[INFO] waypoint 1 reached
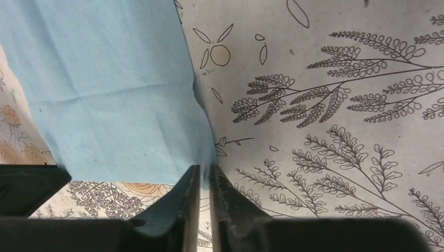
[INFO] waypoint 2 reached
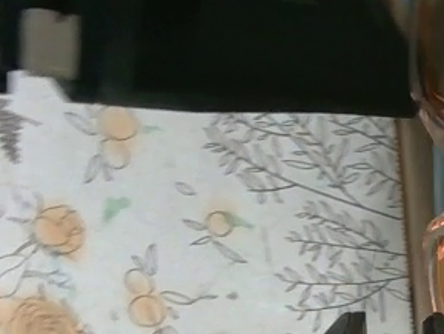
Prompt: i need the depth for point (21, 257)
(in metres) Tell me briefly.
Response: Estimated at 0.244 meters.

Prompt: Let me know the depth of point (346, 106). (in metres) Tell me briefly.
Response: It's about 0.153 meters away.

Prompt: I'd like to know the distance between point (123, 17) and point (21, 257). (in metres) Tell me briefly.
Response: Best guess: 0.147 meters.

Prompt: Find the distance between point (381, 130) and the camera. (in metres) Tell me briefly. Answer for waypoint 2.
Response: Roughly 0.181 meters from the viewpoint.

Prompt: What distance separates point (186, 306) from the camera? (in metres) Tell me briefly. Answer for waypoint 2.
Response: Estimated at 0.220 meters.

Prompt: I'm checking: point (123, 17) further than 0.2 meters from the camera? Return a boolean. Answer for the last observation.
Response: false

